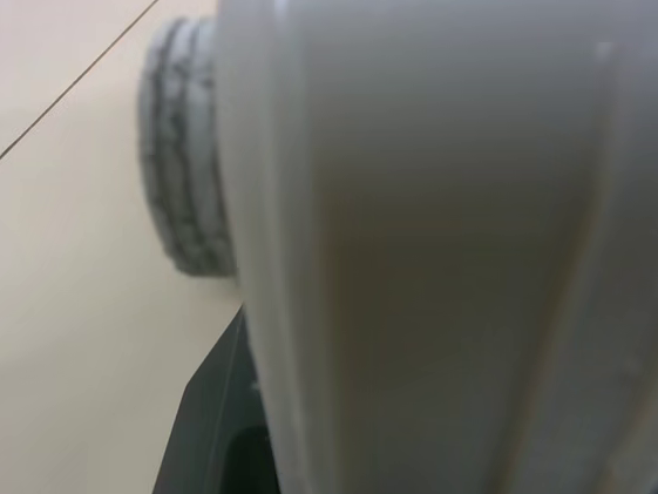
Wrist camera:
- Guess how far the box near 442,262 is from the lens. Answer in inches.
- 1.9 in
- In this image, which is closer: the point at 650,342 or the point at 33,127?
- The point at 650,342
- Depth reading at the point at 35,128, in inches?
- 14.9 in
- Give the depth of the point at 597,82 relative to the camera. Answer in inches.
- 1.6 in
